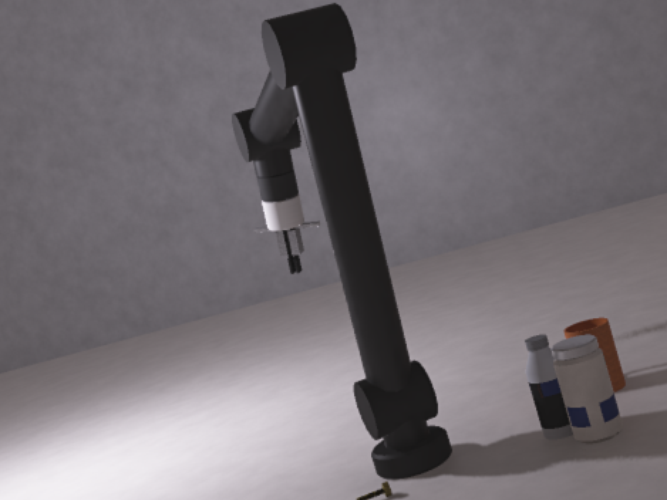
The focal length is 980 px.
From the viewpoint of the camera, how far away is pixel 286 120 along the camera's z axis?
4.749 feet

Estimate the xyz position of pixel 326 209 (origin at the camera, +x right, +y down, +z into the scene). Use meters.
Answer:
(-0.009, -0.051, 1.252)

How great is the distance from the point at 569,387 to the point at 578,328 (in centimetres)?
25.0

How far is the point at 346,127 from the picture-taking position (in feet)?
3.986

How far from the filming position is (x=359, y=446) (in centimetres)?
152.5

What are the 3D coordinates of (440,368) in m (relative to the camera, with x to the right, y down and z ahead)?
(0.204, 0.228, 1.867)

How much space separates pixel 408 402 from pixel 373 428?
62 mm

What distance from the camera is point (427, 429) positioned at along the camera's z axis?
4.399ft

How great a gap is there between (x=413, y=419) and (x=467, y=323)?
920 mm

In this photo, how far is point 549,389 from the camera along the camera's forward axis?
1.260 meters

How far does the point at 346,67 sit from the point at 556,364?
45.2 centimetres

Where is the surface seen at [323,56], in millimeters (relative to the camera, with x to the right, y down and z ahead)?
(-11, -230, 1175)

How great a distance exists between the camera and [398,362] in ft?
4.279

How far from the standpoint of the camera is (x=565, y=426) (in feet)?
4.147

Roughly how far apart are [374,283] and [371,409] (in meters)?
0.172

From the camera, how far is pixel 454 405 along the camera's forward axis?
158.3cm

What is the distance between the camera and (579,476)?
1120mm
